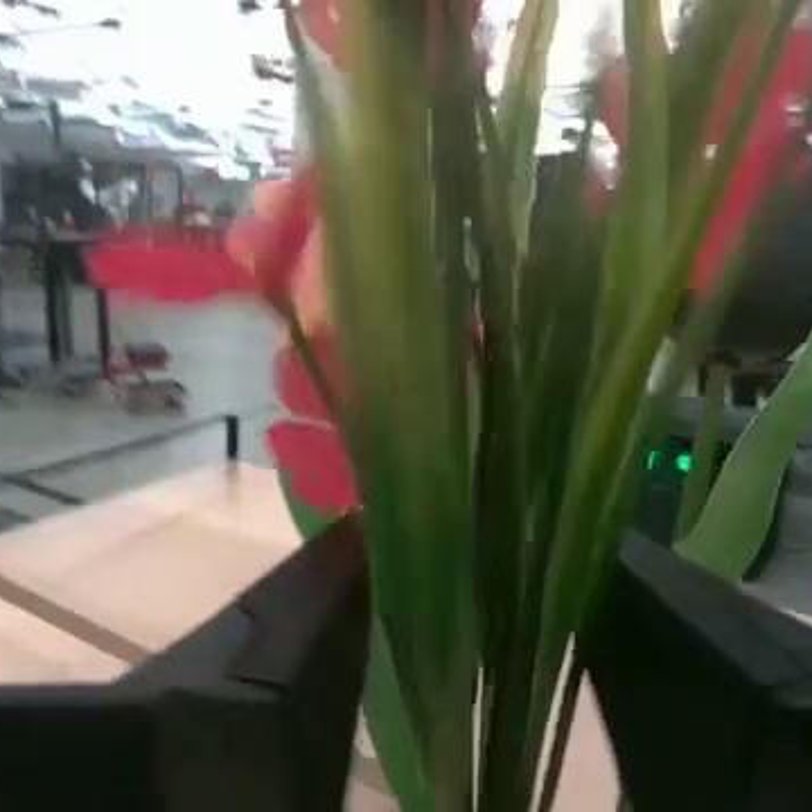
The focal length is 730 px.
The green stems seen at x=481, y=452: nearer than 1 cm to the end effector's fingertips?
no
